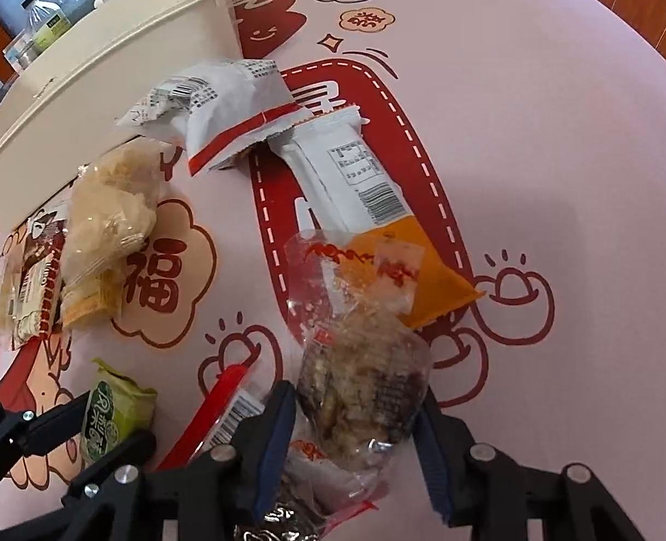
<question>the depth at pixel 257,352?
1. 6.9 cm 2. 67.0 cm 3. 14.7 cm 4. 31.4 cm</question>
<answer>3.</answer>
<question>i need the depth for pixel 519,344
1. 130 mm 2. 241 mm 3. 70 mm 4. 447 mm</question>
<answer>1.</answer>
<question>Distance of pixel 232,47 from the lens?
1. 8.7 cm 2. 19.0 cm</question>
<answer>2.</answer>
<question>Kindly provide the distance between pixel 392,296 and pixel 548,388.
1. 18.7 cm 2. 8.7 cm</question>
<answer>2.</answer>
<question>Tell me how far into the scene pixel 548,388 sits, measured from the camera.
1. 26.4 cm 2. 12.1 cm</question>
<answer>2.</answer>
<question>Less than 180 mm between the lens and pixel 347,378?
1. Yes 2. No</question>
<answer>1.</answer>
